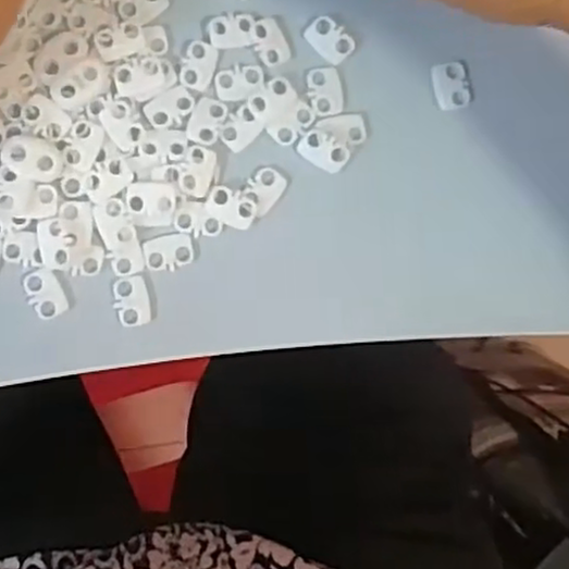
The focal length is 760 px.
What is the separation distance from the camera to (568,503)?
2.597 feet

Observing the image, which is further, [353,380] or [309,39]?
[353,380]

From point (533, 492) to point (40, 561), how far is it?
0.53m

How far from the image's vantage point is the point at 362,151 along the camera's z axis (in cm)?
29.0

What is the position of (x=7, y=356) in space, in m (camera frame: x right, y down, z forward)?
(-0.099, 0.026, 0.263)

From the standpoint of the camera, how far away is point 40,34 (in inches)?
10.14

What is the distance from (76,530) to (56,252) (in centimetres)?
25.2

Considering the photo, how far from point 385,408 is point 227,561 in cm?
17.3

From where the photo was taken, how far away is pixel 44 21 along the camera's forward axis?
0.846 feet

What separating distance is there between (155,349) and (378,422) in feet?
0.89

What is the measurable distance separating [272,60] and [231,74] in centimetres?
1.6

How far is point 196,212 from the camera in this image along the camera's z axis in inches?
10.85

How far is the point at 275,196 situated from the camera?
283mm

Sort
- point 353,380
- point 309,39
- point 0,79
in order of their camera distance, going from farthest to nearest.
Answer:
point 353,380 > point 309,39 > point 0,79

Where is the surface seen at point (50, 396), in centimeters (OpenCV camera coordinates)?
(-14.8, 7.1, 47.3)

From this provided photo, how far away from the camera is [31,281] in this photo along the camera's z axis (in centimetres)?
26.2

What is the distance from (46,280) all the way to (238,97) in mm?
98

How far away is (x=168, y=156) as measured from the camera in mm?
271

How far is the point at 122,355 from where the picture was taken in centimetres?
27.4

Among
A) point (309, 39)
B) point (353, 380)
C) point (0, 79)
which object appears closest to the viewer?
point (0, 79)

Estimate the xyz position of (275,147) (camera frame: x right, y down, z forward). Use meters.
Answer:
(-0.004, -0.051, 0.283)

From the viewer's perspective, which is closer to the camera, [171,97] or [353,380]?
[171,97]
